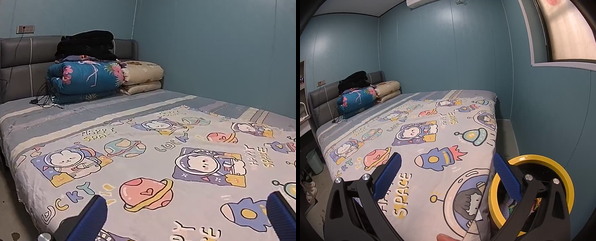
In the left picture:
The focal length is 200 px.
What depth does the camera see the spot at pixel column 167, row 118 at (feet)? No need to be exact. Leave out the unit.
4

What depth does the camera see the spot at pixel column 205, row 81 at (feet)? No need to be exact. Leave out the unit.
7

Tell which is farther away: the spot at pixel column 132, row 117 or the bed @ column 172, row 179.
spot at pixel column 132, row 117

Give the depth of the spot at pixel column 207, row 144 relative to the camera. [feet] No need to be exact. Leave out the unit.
3

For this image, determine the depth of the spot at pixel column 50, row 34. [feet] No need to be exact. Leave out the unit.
6

